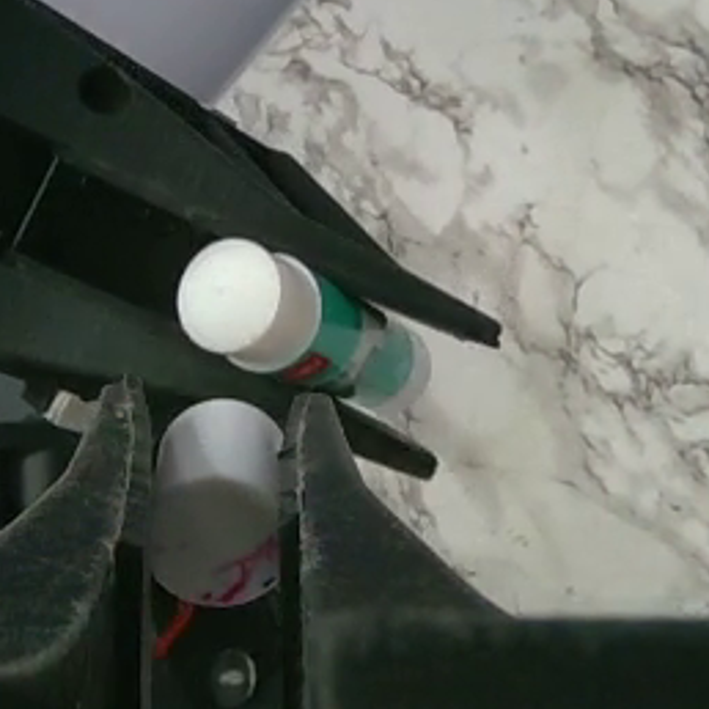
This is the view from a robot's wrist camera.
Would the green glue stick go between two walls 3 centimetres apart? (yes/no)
Yes

